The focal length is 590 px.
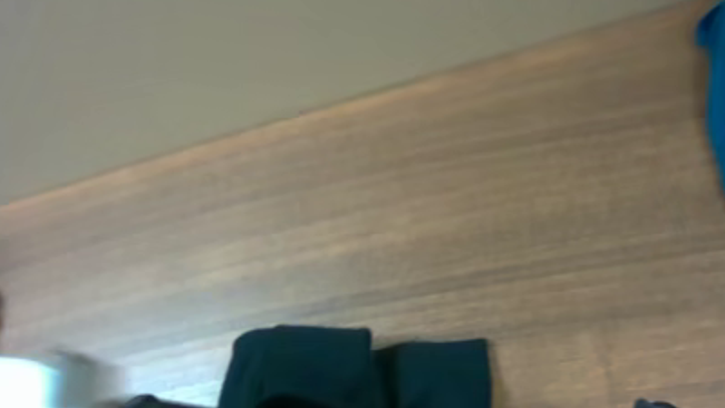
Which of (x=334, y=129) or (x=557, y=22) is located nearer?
(x=557, y=22)

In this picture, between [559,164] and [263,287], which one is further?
[263,287]

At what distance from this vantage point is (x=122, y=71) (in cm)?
57.1

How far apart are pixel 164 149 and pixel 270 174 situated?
15.2 cm

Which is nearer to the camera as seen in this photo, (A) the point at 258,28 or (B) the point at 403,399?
(B) the point at 403,399

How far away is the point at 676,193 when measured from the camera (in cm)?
43.7

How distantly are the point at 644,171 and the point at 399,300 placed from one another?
223mm

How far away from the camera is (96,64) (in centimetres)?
56.1

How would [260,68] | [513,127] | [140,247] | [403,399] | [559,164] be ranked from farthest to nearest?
[140,247]
[260,68]
[513,127]
[559,164]
[403,399]

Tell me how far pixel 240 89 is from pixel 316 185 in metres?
0.126

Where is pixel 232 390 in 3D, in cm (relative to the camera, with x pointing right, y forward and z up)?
(-9.4, 43.7, -13.7)

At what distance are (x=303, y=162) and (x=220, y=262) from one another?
12.6 centimetres

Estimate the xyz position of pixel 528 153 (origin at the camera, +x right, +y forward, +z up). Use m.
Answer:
(0.145, 0.505, 0.044)

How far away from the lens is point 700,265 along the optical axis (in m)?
0.403

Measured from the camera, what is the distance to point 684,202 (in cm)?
43.1

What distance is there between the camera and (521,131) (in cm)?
51.8

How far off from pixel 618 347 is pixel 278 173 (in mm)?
359

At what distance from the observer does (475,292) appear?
1.507 feet

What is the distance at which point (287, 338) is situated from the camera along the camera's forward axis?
0.450 meters

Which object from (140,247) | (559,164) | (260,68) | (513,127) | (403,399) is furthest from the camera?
(140,247)

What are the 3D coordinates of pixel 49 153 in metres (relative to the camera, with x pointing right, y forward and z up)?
(-0.343, 0.673, 0.056)

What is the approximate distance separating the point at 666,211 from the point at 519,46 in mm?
221

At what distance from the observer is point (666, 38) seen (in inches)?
20.10
